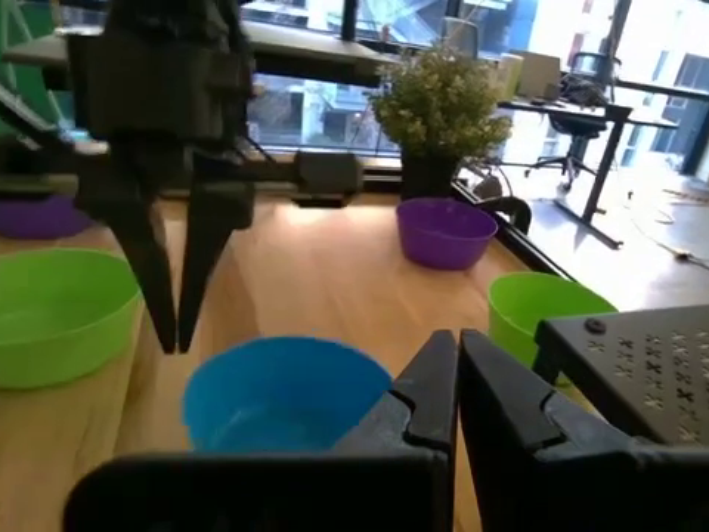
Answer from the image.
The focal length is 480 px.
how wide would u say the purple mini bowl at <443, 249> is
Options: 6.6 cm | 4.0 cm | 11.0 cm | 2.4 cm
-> 11.0 cm
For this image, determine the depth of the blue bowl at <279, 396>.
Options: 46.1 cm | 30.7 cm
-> 30.7 cm
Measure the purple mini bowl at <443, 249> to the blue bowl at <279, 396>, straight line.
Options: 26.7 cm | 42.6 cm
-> 26.7 cm
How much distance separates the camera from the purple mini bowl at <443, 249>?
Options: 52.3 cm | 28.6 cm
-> 52.3 cm
